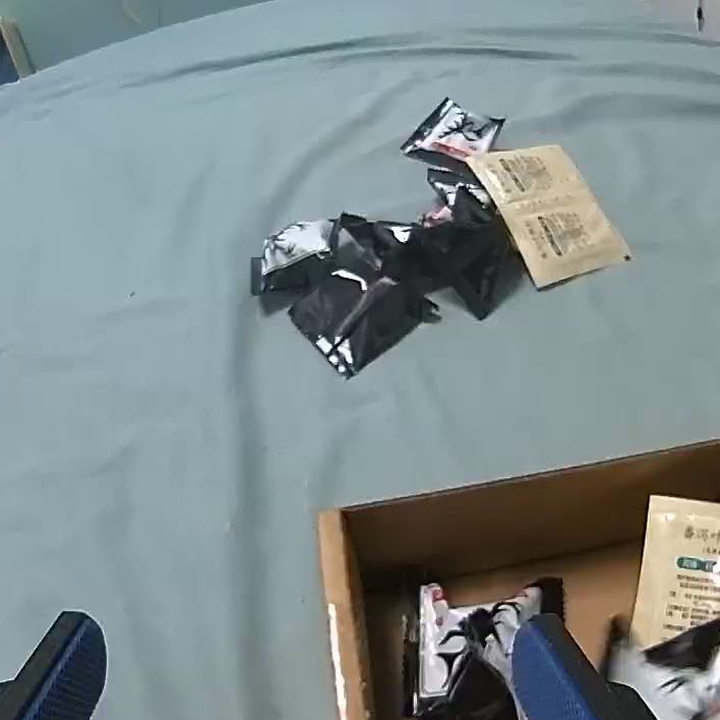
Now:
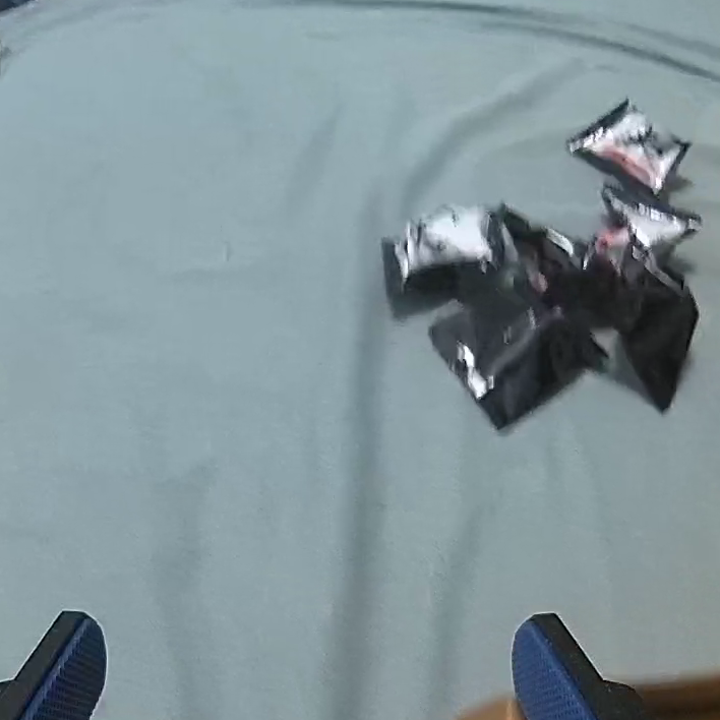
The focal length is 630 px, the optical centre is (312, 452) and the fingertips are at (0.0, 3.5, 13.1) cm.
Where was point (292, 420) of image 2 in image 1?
[190, 403]
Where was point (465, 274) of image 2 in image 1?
[313, 268]
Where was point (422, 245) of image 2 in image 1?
[277, 253]
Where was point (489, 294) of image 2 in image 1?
[333, 279]
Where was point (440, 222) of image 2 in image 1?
[290, 233]
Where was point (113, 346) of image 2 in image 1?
[51, 380]
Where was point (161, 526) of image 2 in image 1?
[100, 498]
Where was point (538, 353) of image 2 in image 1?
[372, 312]
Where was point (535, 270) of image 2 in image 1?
[372, 254]
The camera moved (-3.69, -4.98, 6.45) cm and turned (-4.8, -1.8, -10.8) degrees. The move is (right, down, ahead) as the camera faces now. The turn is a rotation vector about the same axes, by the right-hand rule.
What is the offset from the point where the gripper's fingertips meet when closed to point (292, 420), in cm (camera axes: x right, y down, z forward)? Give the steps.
Match in image 1: (190, 403)
Lens distortion: small
Without the rotation = (190, 403) rotated by (4.8, 1.8, 10.8) degrees = (225, 330)
Disparity in y = 330 − 420 = -90 px
Pixels from centre = 330 − 452 = -122 px
Depth = (focal length × move down − pixels from centre × move ahead) ÷ disparity = (630 × (-4.98) − (-122) × 6.45) ÷ (-90) = (-3137.4 − (-786.9)) ÷ (-90) = -2350.5 ÷ (-90) = 26.1 cm
Right of the camera = (x − centre x) × depth ÷ focal length = (292 − 312) × 26.1 ÷ 630 = -0.8 cm
Down from the camera = (y − centre y) × depth ÷ focal length = (420 − 452) × 26.1 ÷ 630 = -1.3 cm
Offset = (right, down, depth) − fingertips = (-0.8, -1.3, 26.1) − (0.0, 3.5, 13.1) = (-0.8, -4.8, 13.0) cm
Between the fingers? no
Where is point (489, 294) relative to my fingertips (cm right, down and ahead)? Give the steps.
Match in image 1: (333, 279)
Lens distortion: too large to triangulate
Estimated depth ≈ 26.1 cm
Right of the camera ≈ 7.7 cm
Down from the camera ≈ -6.9 cm
Offset = (right, down, depth) − fingertips = (7.7, -6.9, 26.1) − (0.0, 3.5, 13.1) = (7.7, -10.4, 13.0) cm
Between the fingers? no
